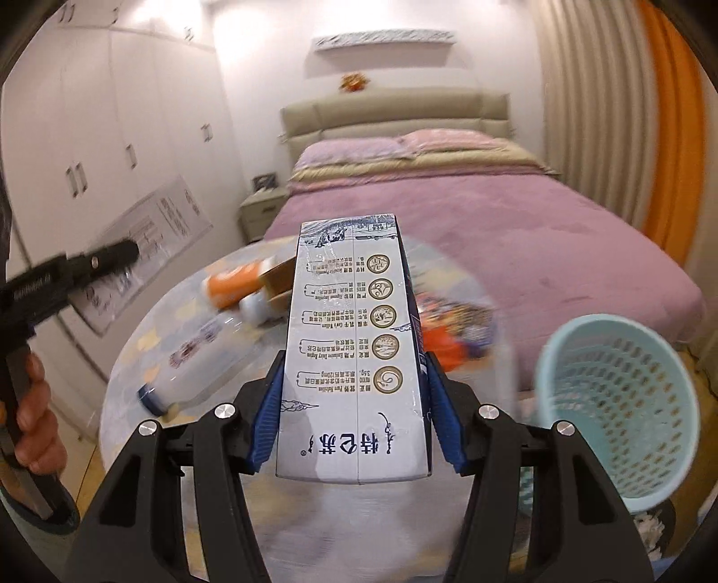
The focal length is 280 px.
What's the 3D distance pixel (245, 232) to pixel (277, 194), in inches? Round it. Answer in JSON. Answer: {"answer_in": 19}
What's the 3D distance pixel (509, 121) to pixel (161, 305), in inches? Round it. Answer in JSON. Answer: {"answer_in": 104}
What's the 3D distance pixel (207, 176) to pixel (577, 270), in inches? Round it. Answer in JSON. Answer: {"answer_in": 86}
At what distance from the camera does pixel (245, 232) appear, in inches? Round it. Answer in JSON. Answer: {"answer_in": 91}
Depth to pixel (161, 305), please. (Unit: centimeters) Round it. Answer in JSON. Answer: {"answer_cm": 41}
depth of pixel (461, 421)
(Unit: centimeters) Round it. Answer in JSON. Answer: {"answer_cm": 7}
